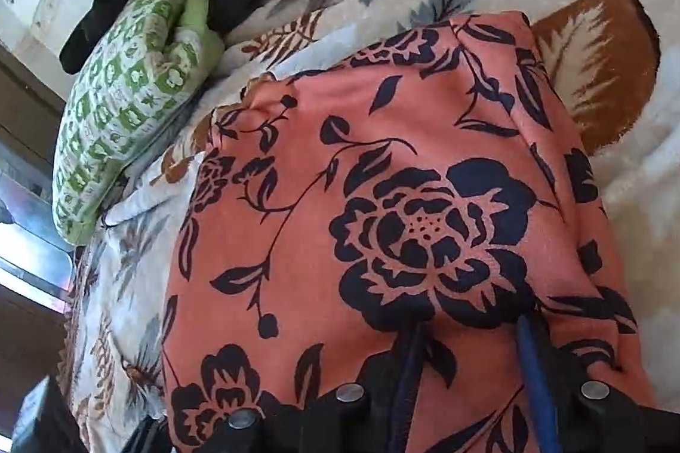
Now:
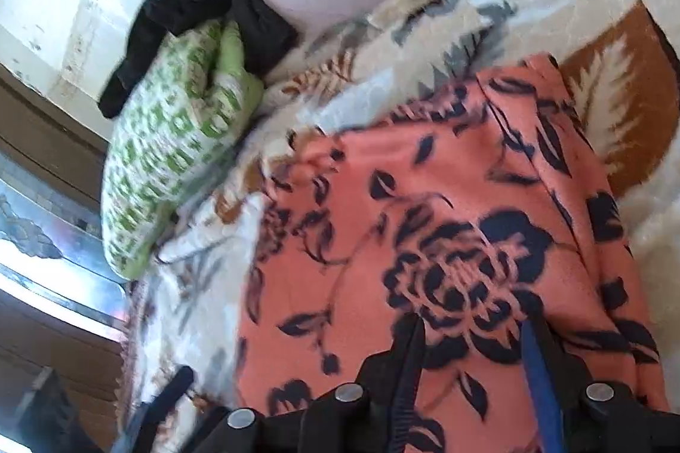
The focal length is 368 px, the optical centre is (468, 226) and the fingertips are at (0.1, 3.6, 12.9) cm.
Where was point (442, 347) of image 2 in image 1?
[399, 306]
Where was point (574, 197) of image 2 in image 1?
[555, 153]
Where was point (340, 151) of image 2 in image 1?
[292, 97]
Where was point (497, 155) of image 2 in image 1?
[468, 102]
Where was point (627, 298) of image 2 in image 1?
[601, 262]
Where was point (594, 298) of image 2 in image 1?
[577, 262]
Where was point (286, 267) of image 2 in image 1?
[223, 217]
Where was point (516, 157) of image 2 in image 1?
[490, 106]
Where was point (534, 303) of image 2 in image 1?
[517, 267]
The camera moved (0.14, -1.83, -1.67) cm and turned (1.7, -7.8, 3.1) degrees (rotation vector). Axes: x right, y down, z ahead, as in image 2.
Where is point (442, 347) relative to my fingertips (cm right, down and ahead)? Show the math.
Same point in image 1: (399, 306)
Lens distortion: too large to triangulate
Depth: about 14.5 cm
Right of the camera: about -1.1 cm
Down from the camera: about 5.0 cm
From the fingertips = (right, down, depth) - fingertips = (-1.1, 5.0, 14.5) - (0.1, 3.6, 12.9) = (-1.2, 1.4, 1.6) cm
Between the fingers? maybe
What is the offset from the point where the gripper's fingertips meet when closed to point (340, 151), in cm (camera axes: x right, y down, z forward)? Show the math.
Same point in image 1: (292, 97)
Lens distortion: too large to triangulate
Depth: about 23.7 cm
Right of the camera: about -8.7 cm
Down from the camera: about -5.1 cm
From the fingertips = (right, down, depth) - fingertips = (-8.7, -5.1, 23.7) - (0.1, 3.6, 12.9) = (-8.8, -8.7, 10.8) cm
Between the fingers? no
